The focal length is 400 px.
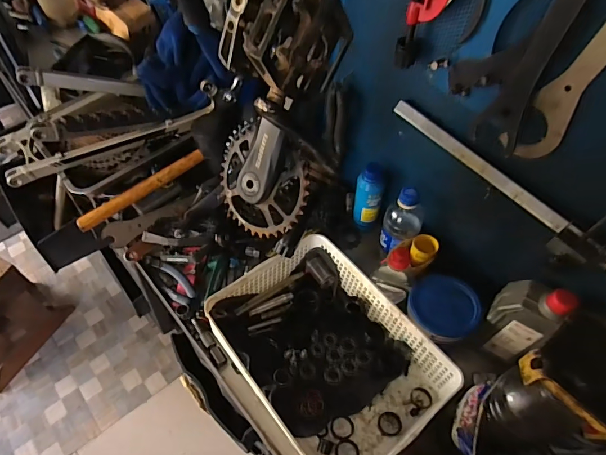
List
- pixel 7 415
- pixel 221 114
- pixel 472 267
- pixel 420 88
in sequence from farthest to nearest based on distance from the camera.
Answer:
pixel 7 415
pixel 221 114
pixel 472 267
pixel 420 88

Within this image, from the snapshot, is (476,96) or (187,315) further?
(187,315)

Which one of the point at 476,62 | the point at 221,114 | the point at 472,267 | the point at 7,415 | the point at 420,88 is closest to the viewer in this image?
the point at 476,62

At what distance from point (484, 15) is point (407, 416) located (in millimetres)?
524

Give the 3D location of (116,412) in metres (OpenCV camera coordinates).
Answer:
(-0.663, 0.656, 1.334)

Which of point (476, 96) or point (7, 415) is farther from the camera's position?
point (7, 415)

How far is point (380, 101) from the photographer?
662 mm

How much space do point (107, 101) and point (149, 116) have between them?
4.60 inches

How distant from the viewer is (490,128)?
1.777ft

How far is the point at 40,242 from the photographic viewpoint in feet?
3.000

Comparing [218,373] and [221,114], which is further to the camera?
[221,114]

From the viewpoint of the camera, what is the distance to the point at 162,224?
2.302 ft

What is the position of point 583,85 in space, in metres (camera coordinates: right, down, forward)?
(0.281, -0.140, 0.446)

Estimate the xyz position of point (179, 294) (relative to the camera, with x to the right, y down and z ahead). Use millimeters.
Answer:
(-217, 118, 688)

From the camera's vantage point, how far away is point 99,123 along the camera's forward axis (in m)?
0.701

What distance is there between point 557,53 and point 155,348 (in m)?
1.476

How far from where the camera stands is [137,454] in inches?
49.37

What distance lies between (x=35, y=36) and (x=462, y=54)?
3.917ft

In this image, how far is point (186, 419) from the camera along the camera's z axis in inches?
51.28

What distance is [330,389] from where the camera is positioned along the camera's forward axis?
0.605m

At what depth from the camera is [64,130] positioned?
678 millimetres

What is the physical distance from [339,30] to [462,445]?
47.1 centimetres

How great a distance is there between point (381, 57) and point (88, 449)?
1448mm
